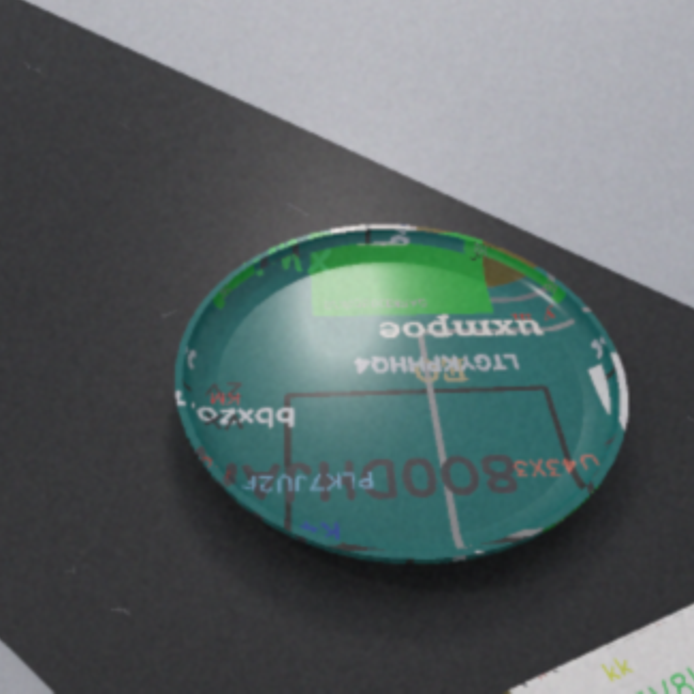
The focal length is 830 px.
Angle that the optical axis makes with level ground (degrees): 45 deg
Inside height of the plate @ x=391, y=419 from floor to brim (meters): 0.009 m
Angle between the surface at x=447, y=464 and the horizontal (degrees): 0 deg
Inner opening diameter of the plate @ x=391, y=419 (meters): 0.130 m
